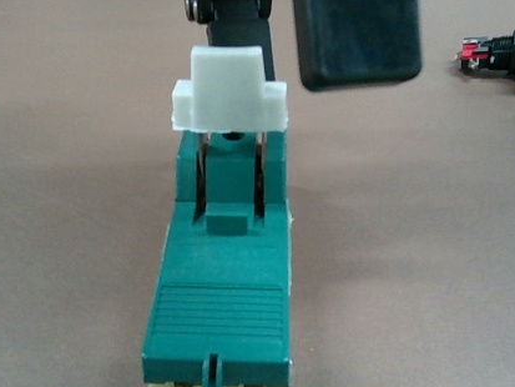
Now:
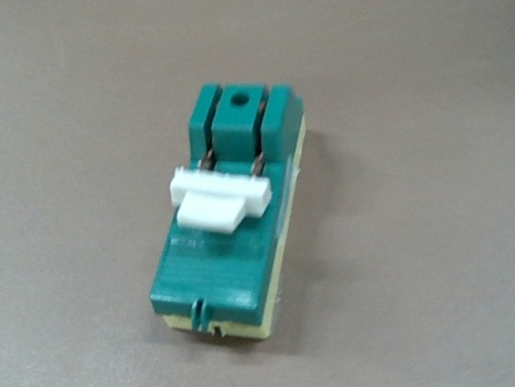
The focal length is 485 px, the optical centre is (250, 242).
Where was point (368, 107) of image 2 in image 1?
[343, 168]
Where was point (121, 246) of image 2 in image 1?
[80, 312]
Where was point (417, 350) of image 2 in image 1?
out of view
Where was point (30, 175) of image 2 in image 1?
out of view
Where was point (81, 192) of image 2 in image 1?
[23, 253]
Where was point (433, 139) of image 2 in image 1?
[415, 195]
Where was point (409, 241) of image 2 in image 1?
[420, 291]
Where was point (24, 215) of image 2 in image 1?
out of view
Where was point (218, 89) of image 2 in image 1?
hidden
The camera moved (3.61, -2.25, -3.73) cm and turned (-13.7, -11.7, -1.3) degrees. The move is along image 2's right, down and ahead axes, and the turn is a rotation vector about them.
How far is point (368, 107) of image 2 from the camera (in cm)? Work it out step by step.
Same point in image 1: (343, 168)
Lens distortion: small
With the camera's turn undone = (343, 168) rotated by (13.7, 11.7, 1.3) degrees = (466, 36)
Disparity in x = 466 - 368 = 98 px
Pixels from centre = 466 - 250 = 216 px
Depth = (focal length · move right - pixels from centre · move ahead) / disparity = (485 · 3.61 - 216 · (-3.73)) / 98 = (1750.85 - (-805.68)) / 98 = 2556.53 / 98 = 26.1 cm
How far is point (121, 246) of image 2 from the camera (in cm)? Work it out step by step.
Same point in image 1: (80, 312)
Lens distortion: small
With the camera's turn undone = (80, 312) rotated by (13.7, 11.7, 1.3) degrees = (186, 192)
Disparity in x = 186 - 121 = 65 px
Pixels from centre = 186 - 250 = -64 px
Depth = (focal length · move right - pixels from centre · move ahead) / disparity = (485 · 3.61 - (-64) · (-3.73)) / 65 = (1750.85 - 238.72) / 65 = 1512.13 / 65 = 23.3 cm
